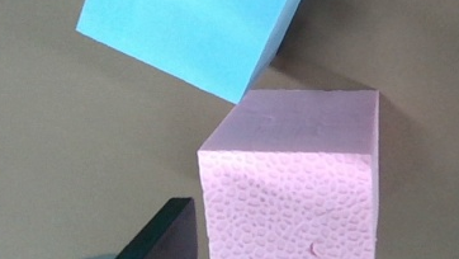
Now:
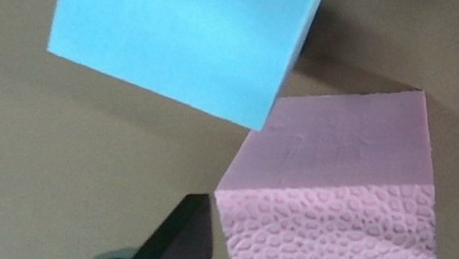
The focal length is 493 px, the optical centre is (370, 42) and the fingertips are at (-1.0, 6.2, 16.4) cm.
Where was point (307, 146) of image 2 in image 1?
[275, 124]
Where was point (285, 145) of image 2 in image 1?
[258, 123]
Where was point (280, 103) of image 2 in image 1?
[257, 93]
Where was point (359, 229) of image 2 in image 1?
[311, 189]
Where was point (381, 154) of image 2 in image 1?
[334, 133]
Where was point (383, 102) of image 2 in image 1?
[343, 97]
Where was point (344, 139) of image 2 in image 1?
[306, 121]
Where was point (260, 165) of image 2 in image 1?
[236, 135]
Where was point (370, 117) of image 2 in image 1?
[330, 107]
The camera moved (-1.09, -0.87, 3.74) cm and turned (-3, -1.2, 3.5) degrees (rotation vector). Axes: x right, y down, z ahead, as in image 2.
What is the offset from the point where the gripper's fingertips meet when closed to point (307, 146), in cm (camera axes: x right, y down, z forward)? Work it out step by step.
Match in image 1: (275, 124)
Lens distortion: small
Without the rotation = (275, 124) rotated by (3, 1.2, -3.5) degrees = (291, 103)
Shift in y = 103 - 146 = -43 px
Pixels from centre = 103 - 42 = 61 px
Depth = (focal length * move down - pixels from centre * move ahead) / shift = (493 * (-0.87) - 61 * 3.74) / (-43) = (-428.91 - 228.14) / (-43) = -657.05 / (-43) = 15.3 cm
Right of the camera = (x - centre x) * depth / focal length = (307 - 370) * 15.3 / 493 = -2.0 cm
Down from the camera = (y - centre y) * depth / focal length = (146 - 42) * 15.3 / 493 = 3.2 cm
Offset = (right, down, depth) - fingertips = (-2.0, 3.2, 15.3) - (-1.0, 6.2, 16.4) = (-1.0, -3.0, -1.1) cm
Between the fingers? no
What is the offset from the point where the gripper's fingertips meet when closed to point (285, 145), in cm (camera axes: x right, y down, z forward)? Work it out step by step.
Match in image 1: (258, 123)
Lens distortion: small
Without the rotation = (258, 123) rotated by (3, 1.2, -3.5) degrees = (274, 103)
Shift in y = 103 - 145 = -42 px
Pixels from centre = 103 - 42 = 61 px
Depth = (focal length * move down - pixels from centre * move ahead) / shift = (493 * (-0.87) - 61 * 3.74) / (-42) = (-428.91 - 228.14) / (-42) = -657.05 / (-42) = 15.6 cm
Right of the camera = (x - centre x) * depth / focal length = (285 - 370) * 15.6 / 493 = -2.7 cm
Down from the camera = (y - centre y) * depth / focal length = (145 - 42) * 15.6 / 493 = 3.3 cm
Offset = (right, down, depth) - fingertips = (-2.7, 3.3, 15.6) - (-1.0, 6.2, 16.4) = (-1.7, -2.9, -0.8) cm
Between the fingers? no
